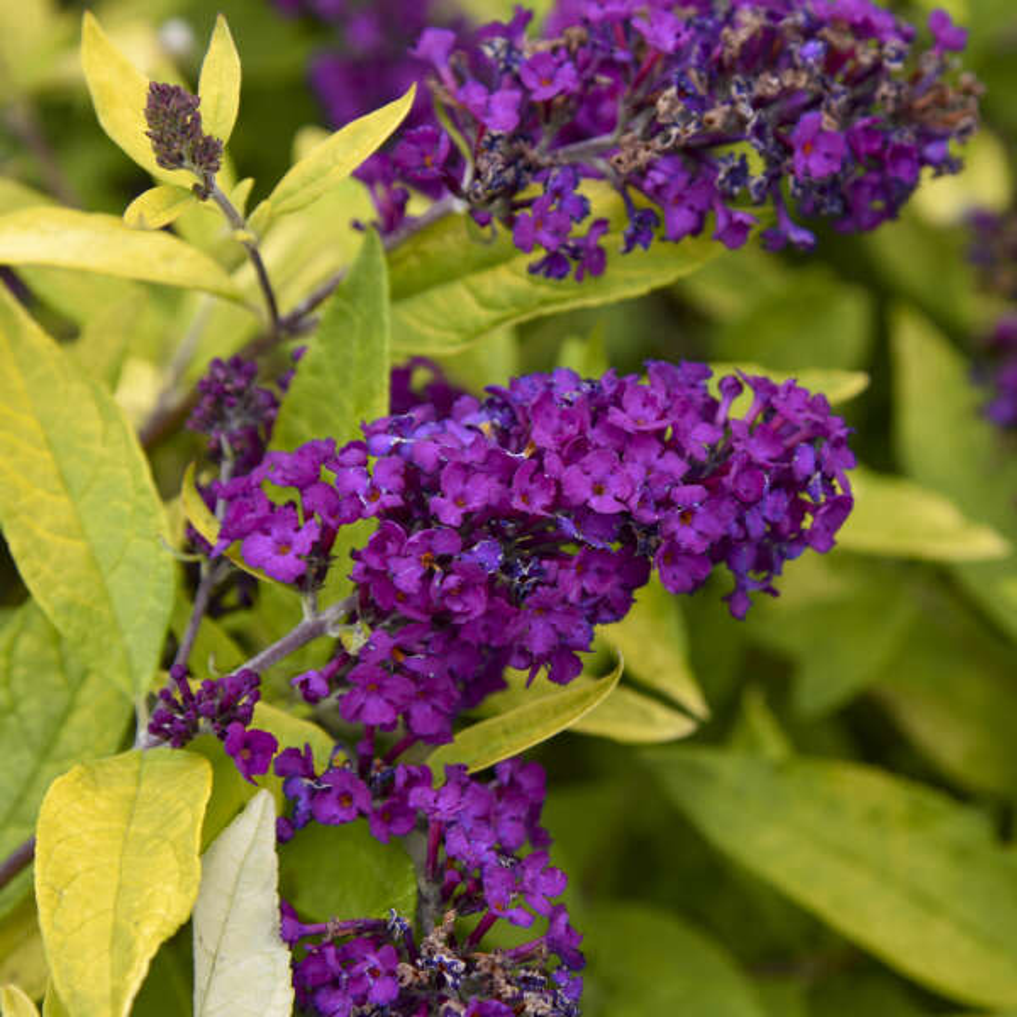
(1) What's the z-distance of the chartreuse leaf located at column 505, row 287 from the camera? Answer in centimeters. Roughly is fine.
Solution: 33 cm.
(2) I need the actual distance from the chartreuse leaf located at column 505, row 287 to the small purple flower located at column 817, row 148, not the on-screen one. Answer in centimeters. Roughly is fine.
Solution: 6 cm.
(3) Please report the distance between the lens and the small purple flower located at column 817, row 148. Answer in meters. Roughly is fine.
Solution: 0.31 m.
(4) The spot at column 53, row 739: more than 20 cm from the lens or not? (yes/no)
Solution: Yes.
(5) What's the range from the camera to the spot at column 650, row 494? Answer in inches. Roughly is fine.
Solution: 11 in.
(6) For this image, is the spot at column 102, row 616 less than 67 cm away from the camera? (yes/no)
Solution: Yes.
